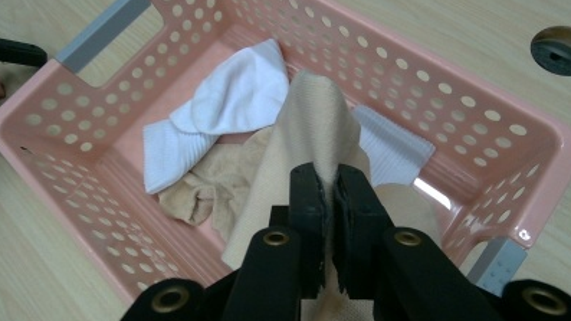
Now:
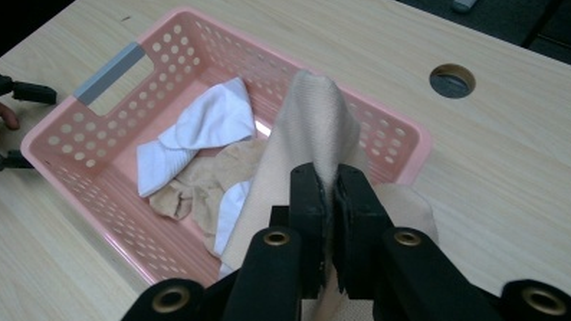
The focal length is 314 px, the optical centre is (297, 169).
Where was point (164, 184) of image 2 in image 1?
[177, 179]
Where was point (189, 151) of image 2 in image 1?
[208, 137]
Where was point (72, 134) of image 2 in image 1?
[58, 111]
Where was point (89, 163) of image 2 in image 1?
[84, 147]
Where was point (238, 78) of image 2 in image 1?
[271, 40]
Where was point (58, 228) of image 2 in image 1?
[51, 224]
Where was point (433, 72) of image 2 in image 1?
[535, 38]
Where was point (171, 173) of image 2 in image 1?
[186, 164]
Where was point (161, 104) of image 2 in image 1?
[174, 72]
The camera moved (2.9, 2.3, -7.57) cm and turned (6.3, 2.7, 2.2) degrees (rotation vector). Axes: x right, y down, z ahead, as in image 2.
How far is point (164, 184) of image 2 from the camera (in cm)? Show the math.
Match in image 1: (177, 179)
Lens distortion: small
With the camera's turn undone = (177, 179) rotated by (-6.3, -2.7, -2.2) degrees = (159, 219)
Disparity in y = 219 − 184 = 35 px
Pixels from centre = 219 − 169 = 50 px
Depth = (focal length × move down − pixels from centre × move ahead) ÷ disparity = (314 × 2.3 − 50 × (-7.57)) ÷ 35 = (722.2 − (-378.5)) ÷ 35 = 1100.7 ÷ 35 = 31.4 cm
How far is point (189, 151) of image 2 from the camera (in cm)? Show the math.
Match in image 1: (208, 137)
Lens distortion: small
With the camera's turn undone = (208, 137) rotated by (-6.3, -2.7, -2.2) degrees = (192, 175)
Disparity in y = 175 − 151 = 24 px
Pixels from centre = 175 − 169 = 6 px
Depth = (focal length × move down − pixels from centre × move ahead) ÷ disparity = (314 × 2.3 − 6 × (-7.57)) ÷ 24 = (722.2 − (-45.42)) ÷ 24 = 767.62 ÷ 24 = 32.0 cm
